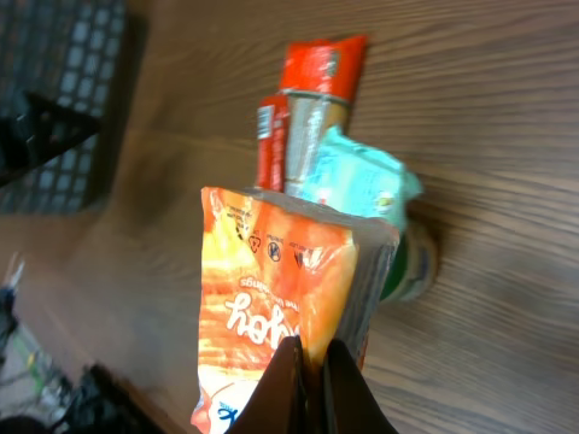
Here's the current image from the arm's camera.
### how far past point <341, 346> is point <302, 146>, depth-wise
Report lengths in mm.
274 millimetres

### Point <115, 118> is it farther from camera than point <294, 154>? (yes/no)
Yes

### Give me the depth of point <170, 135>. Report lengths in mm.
568 millimetres

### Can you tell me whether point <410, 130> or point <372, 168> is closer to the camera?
Point <372, 168>

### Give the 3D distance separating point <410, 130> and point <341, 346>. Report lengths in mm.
276 millimetres

